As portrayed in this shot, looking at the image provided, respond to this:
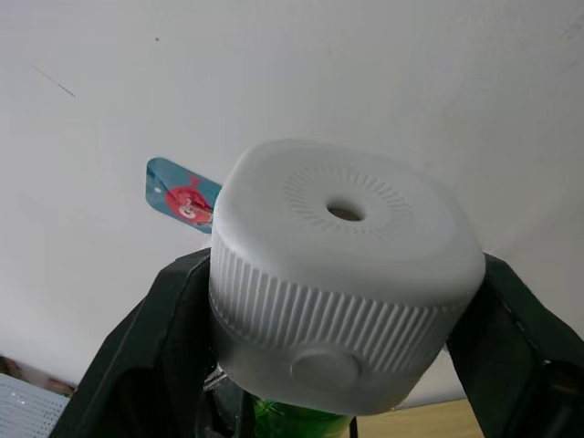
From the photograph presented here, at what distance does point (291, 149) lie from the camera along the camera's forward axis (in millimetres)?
90

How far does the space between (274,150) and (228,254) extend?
0.04 meters

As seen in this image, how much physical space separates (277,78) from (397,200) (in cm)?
15.6

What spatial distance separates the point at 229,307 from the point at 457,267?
0.145ft

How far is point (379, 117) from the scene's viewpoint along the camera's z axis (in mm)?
212

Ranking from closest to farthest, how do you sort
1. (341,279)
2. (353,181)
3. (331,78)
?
(341,279) < (353,181) < (331,78)

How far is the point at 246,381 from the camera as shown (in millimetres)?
78

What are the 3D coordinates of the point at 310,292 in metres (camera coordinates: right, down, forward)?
(0.003, 0.013, 0.061)

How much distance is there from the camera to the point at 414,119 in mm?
207

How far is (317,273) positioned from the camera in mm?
61

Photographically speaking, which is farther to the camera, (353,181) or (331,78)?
(331,78)

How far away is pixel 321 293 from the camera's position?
61mm

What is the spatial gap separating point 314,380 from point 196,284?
3.1 cm

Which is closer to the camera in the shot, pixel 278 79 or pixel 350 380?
pixel 350 380

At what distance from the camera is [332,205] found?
0.08 m

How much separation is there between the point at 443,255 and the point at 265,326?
0.04 meters

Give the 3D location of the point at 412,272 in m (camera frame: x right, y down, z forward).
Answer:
(0.021, 0.010, 0.063)

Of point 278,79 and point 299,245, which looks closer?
point 299,245

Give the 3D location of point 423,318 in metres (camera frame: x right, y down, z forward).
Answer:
(0.023, 0.018, 0.065)

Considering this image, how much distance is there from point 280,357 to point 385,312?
0.074 ft

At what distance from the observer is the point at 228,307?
0.07 m

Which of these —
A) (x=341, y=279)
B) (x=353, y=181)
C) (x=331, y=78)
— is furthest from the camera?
(x=331, y=78)

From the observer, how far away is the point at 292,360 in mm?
69
